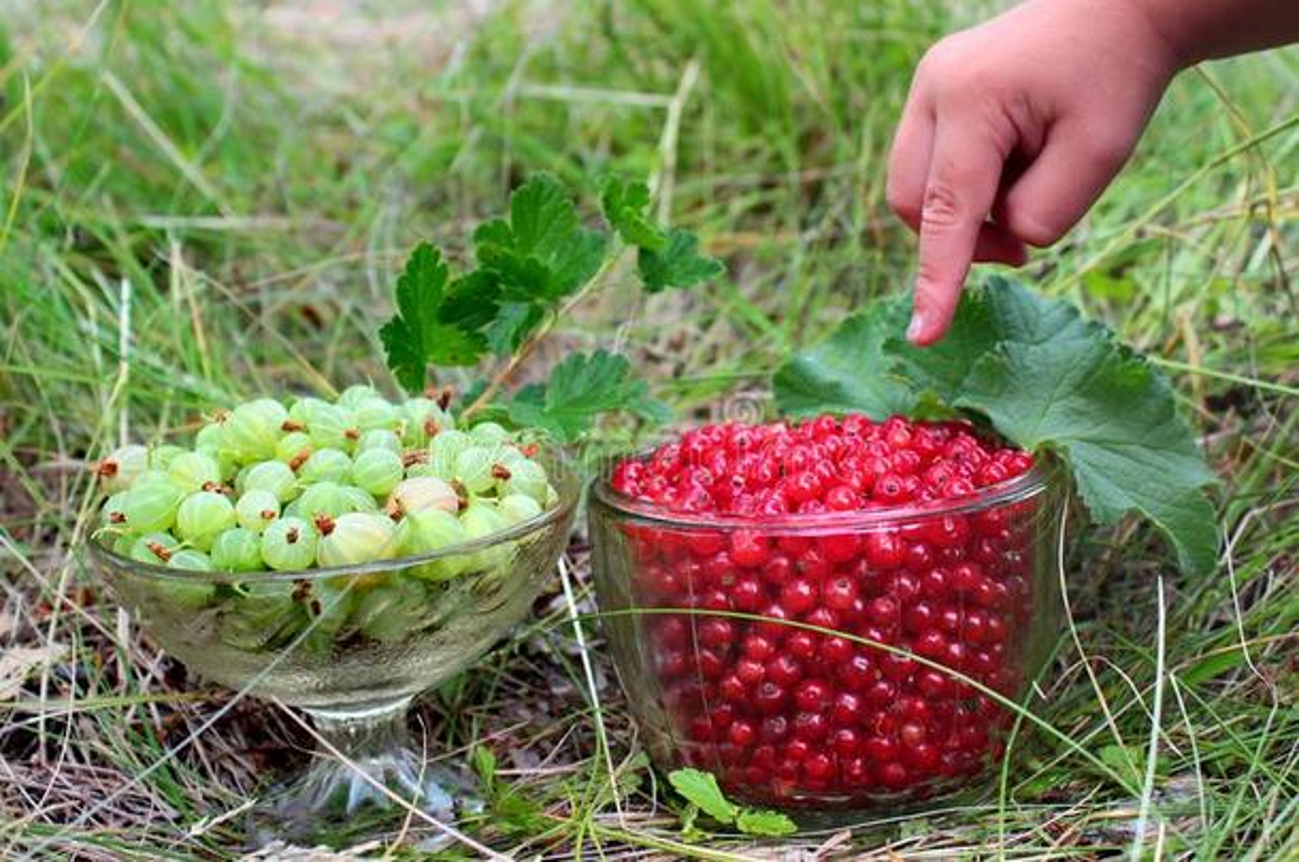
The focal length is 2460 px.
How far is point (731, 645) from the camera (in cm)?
63.2
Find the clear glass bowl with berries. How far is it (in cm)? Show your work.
Pixel: (337, 579)
Edges: (103, 486), (499, 635)
Span in the image = √((499 - 103)² + (635 - 486)²) = 423 px
Real span ≈ 10.7 cm
Distance = focal length × real span / span in the image = 2460 × 10.7 / 423 = 62.2 cm
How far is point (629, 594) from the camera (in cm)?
65.4
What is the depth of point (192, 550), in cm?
61.5
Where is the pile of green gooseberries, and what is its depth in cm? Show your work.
Pixel: (320, 505)
Edges: (103, 522), (550, 484)
Span in the image = √((550 - 103)² + (522 - 484)²) = 449 px
Real span ≈ 11.5 cm
Distance = focal length × real span / span in the image = 2460 × 11.5 / 449 = 63.0 cm
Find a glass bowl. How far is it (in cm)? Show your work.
Pixel: (350, 652)
Edges: (192, 669), (529, 609)
Span in the image = √((529 - 192)² + (669 - 609)²) = 342 px
Real span ≈ 8.6 cm
Distance = focal length × real span / span in the image = 2460 × 8.6 / 342 = 61.9 cm
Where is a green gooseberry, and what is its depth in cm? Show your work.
Pixel: (356, 539)
Edges: (316, 552), (395, 531)
Span in the image = √((395 - 316)² + (552 - 531)²) = 82 px
Real span ≈ 2.0 cm
Distance = focal length × real span / span in the image = 2460 × 2.0 / 82 = 60.0 cm
